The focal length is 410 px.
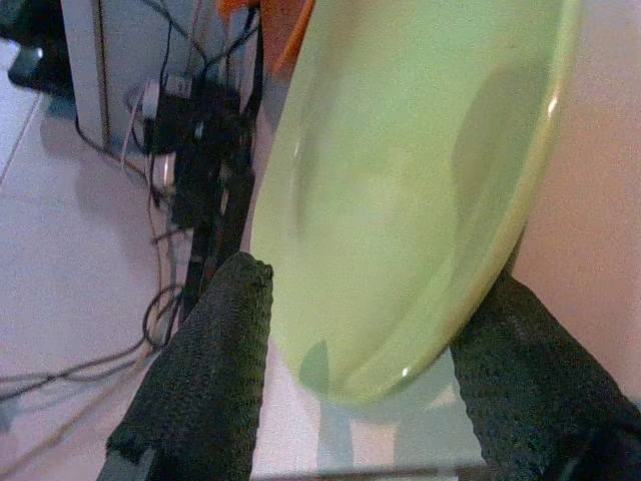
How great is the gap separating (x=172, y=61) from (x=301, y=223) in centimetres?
46.2

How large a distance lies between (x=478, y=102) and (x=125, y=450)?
0.336 ft

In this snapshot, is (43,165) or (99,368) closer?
(99,368)

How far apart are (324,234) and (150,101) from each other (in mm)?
460

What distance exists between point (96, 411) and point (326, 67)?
0.527m

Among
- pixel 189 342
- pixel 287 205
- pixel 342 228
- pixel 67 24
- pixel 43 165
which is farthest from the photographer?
pixel 43 165

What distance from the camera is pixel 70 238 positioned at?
61.2 cm

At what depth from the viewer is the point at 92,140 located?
26.62 inches

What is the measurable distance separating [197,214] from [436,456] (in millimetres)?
361

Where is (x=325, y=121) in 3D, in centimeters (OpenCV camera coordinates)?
(0.1, -6.8, 22.5)

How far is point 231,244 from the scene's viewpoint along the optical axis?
447 mm

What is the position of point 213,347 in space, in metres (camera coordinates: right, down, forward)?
(-0.018, 0.017, 0.066)

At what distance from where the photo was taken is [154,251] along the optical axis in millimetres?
635

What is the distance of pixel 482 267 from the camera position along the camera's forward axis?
6.9cm

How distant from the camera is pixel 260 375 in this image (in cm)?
8.0

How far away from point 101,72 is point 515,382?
0.687m

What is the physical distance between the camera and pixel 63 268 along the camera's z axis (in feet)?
1.930

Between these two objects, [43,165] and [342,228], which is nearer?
[342,228]

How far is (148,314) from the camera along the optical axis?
580 mm

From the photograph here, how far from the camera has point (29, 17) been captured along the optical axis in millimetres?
563

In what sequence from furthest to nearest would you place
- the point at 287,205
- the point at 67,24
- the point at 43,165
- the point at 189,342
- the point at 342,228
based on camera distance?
the point at 43,165 > the point at 67,24 > the point at 287,205 > the point at 342,228 > the point at 189,342

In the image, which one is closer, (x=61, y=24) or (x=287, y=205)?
(x=287, y=205)

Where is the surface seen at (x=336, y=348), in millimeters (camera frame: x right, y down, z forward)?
(5, 43, 163)
